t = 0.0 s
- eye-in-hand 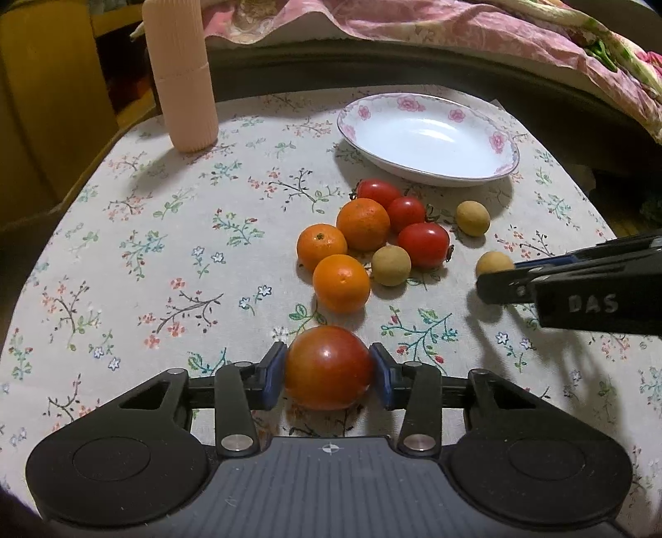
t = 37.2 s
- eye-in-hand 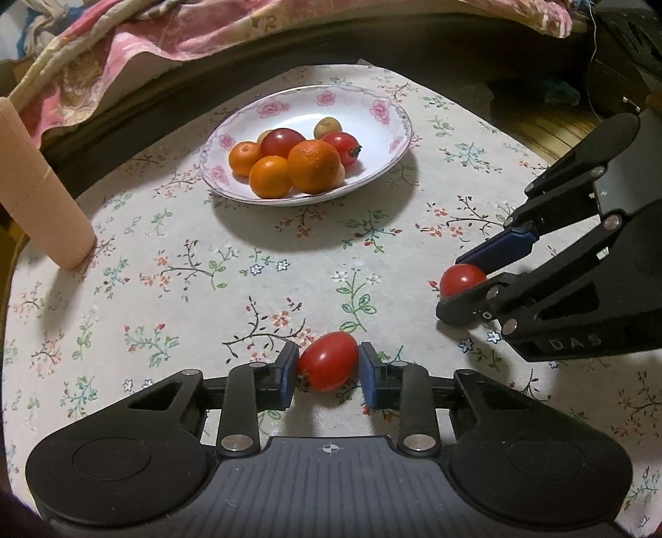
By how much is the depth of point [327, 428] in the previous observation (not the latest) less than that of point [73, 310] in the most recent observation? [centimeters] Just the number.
6.3

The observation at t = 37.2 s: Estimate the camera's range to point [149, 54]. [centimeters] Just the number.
21.7

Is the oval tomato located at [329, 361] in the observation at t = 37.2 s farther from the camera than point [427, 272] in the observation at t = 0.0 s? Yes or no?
No.

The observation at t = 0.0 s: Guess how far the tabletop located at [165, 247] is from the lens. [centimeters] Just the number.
21.8

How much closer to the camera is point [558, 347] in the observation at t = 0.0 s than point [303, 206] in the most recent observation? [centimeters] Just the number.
7.1

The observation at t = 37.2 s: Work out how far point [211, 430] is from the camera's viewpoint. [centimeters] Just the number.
15.3

